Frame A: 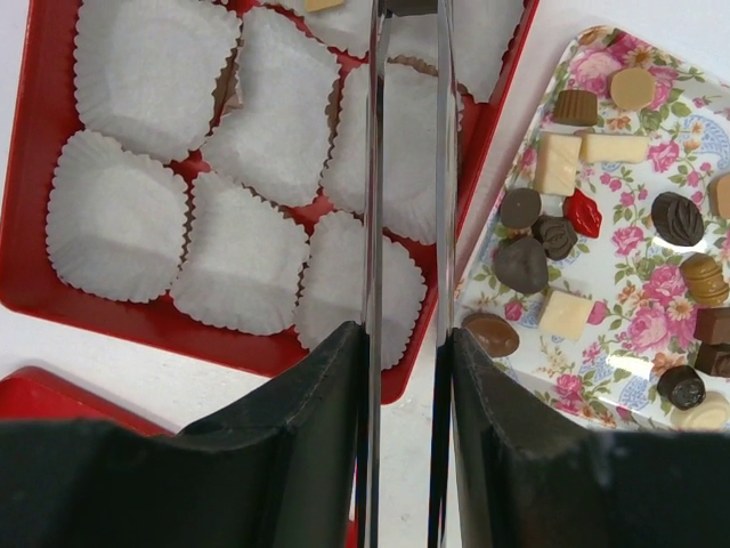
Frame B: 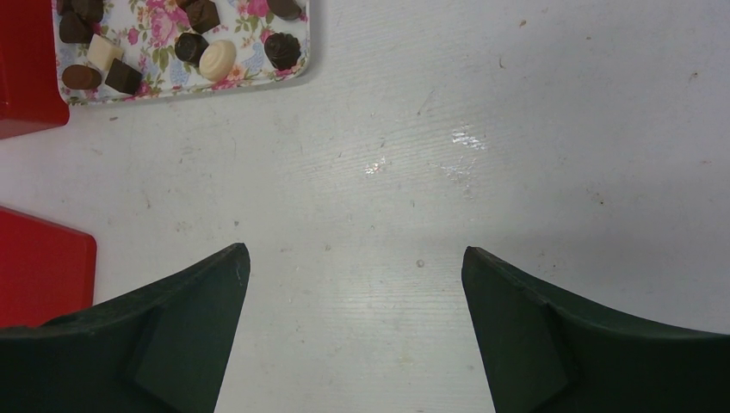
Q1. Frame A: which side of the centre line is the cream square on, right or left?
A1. Right

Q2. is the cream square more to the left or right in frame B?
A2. Left

